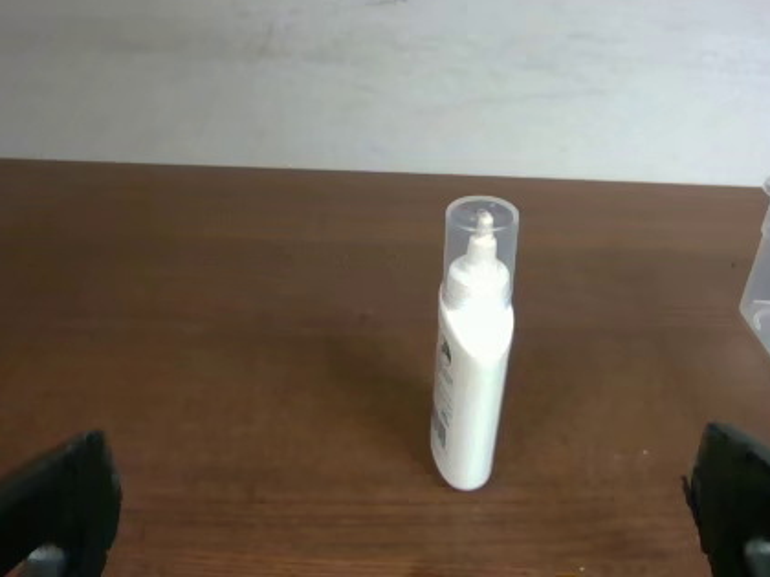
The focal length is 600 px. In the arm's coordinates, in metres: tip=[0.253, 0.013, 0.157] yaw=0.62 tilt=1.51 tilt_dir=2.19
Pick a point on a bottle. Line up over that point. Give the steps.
Bottle: pixel (475, 314)
Where the gripper would land: below the picture
Gap right in the picture ~ 0.029 m
Gap up in the picture ~ 0.134 m
Picture right, in the arm's axes = (cos(yaw), sin(yaw)) = (cos(0.62), sin(0.62)) = (0.814, 0.581)
Picture up, in the arm's axes = (-sin(yaw), cos(yaw)) = (-0.581, 0.814)
Move = gap right * picture right + gap up * picture up = 0.029 * (0.814, 0.581) + 0.134 * (-0.581, 0.814) = (-0.054, 0.126) m
New position = tip + move = (0.253, 0.013) + (-0.054, 0.126) = (0.199, 0.139) m
Distance to move = sqrt((-0.054)**2 + 0.126**2) = 0.137 m
Lined up before moving (within 0.02 m)? 0.137 >= 0.02, so no
